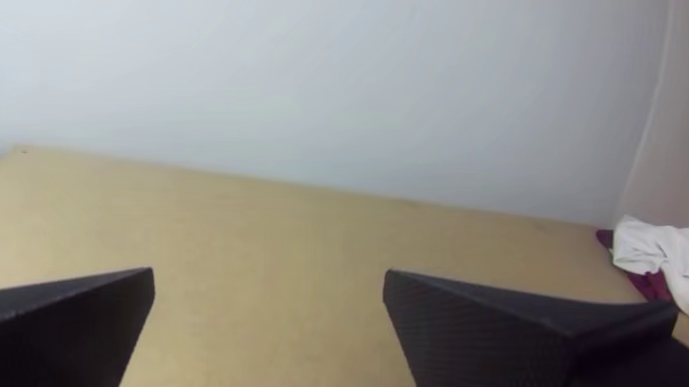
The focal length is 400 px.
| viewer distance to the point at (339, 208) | 20.7in |
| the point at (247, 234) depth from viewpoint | 15.6in |
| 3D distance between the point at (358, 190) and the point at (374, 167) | 2.0in |
